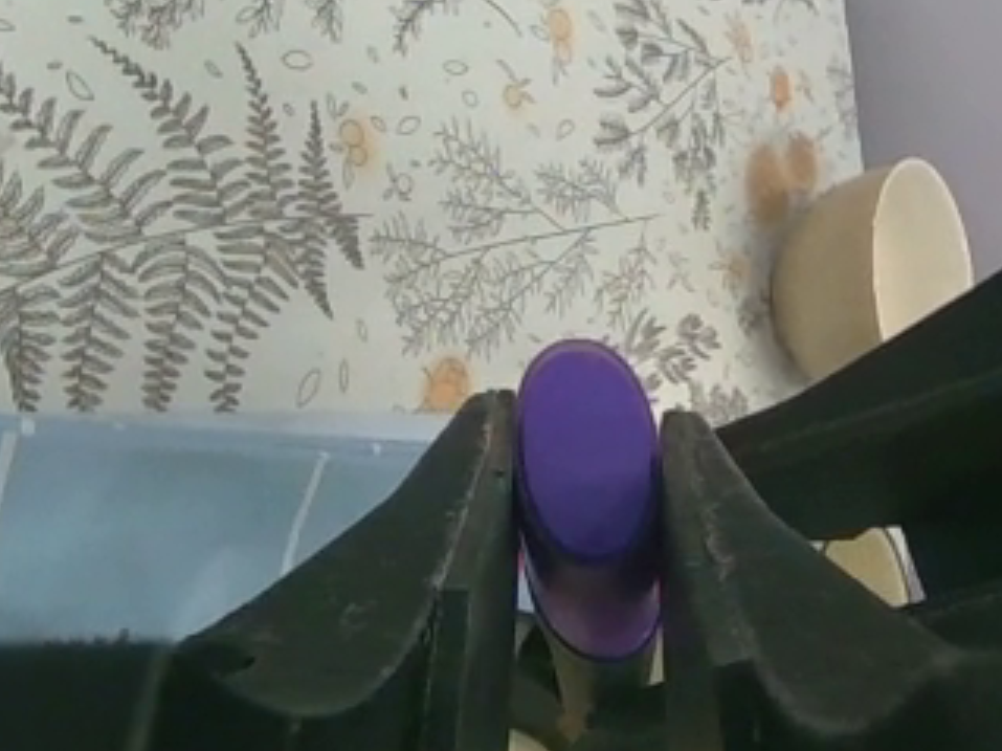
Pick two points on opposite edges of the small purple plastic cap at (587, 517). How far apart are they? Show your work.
Real size ≈ 3.6 cm
Edges: (587, 344), (587, 658)
Size in the image = 658 − 344 = 314 px
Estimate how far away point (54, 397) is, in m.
0.279
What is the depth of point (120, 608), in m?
0.279
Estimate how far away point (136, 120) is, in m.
0.302
